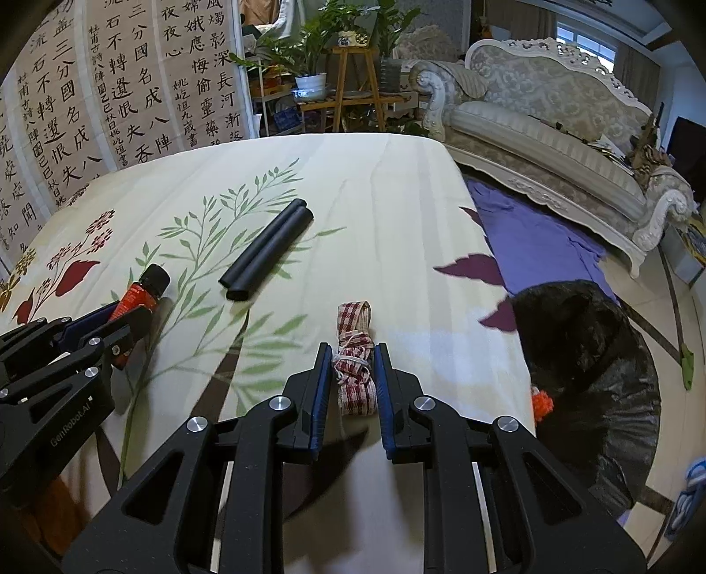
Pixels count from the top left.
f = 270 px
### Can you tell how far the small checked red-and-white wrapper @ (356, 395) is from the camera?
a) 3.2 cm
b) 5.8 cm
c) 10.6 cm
c

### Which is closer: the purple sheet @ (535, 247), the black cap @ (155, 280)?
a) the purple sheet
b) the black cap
b

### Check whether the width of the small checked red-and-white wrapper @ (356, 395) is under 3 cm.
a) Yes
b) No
a

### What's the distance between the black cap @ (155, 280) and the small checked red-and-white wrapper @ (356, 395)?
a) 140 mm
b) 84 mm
a

